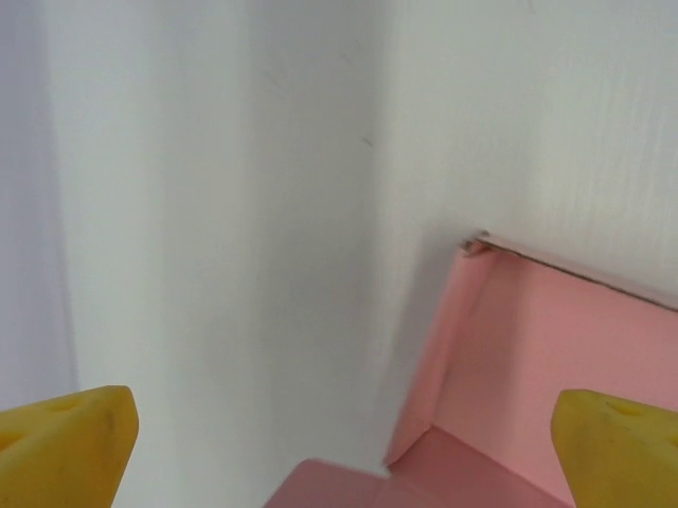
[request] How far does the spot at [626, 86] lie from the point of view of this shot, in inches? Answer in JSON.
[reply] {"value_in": 5.7}
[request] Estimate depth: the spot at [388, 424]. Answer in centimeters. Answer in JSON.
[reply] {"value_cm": 22.1}
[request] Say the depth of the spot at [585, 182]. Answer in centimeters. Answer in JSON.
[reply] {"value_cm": 15.5}
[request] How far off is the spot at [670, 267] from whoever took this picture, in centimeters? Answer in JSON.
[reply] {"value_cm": 14.5}
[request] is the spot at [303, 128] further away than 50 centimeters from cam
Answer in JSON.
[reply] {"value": false}
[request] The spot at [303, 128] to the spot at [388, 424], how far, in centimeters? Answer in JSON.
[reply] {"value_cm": 16.5}
